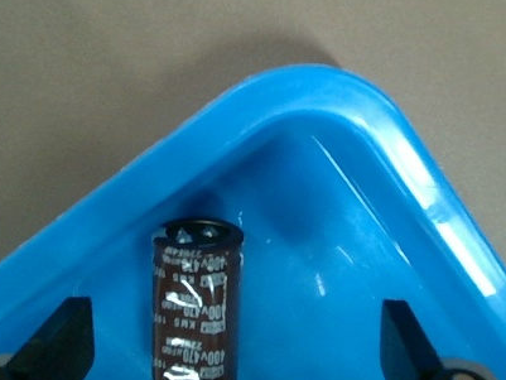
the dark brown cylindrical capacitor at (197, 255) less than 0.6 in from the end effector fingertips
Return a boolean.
false
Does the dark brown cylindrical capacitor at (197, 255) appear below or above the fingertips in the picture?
above
